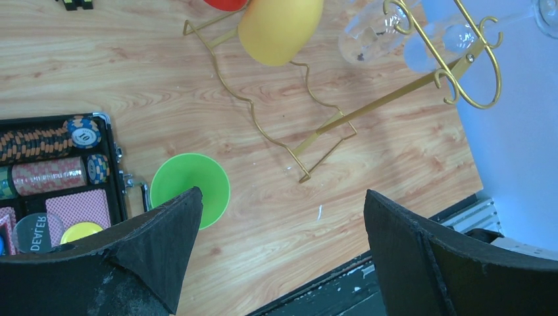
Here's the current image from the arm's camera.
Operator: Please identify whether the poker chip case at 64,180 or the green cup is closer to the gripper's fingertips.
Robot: green cup
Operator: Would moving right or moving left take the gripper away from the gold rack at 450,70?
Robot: left
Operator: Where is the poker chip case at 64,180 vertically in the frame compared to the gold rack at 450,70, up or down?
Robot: down
